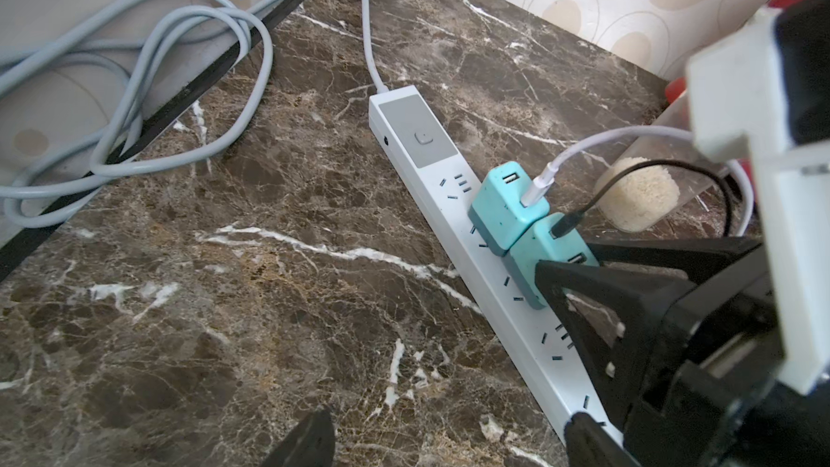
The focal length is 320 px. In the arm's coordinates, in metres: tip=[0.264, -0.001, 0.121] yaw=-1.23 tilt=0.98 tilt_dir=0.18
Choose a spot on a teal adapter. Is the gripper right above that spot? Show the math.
Teal adapter: at (501, 218)
Spot straight below the gripper: (402, 430)
Gap right in the image ≈ 0.047 m
Gap up in the image ≈ 0.109 m
Image right, in the arm's axes = (cos(yaw), sin(yaw)) = (cos(-1.23), sin(-1.23)) = (0.334, -0.942)
Image up, in the arm's axes = (-sin(yaw), cos(yaw)) = (0.942, 0.334)
Move = gap right * image right + gap up * image up = 0.047 * (0.334, -0.942) + 0.109 * (0.942, 0.334) = (0.118, -0.008) m
New position = tip + move = (0.264, -0.001) + (0.118, -0.008) = (0.382, -0.009) m
Distance to move = sqrt(0.118^2 + (-0.008)^2) = 0.118 m
Lined up (within 0.02 m)? 0.118 >= 0.02, so no
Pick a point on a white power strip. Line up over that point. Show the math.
White power strip: at (442, 183)
Spot straight below the gripper: (402, 430)
Gap right in the image ≈ 0.016 m
Gap up in the image ≈ 0.153 m
Image right, in the arm's axes = (cos(yaw), sin(yaw)) = (cos(-1.23), sin(-1.23)) = (0.334, -0.942)
Image up, in the arm's axes = (-sin(yaw), cos(yaw)) = (0.942, 0.334)
Move = gap right * image right + gap up * image up = 0.016 * (0.334, -0.942) + 0.153 * (0.942, 0.334) = (0.149, 0.036) m
New position = tip + move = (0.264, -0.001) + (0.149, 0.036) = (0.413, 0.035) m
Distance to move = sqrt(0.149^2 + 0.036^2) = 0.153 m
Lined up to begin with (within 0.02 m)? 0.153 >= 0.02, so no
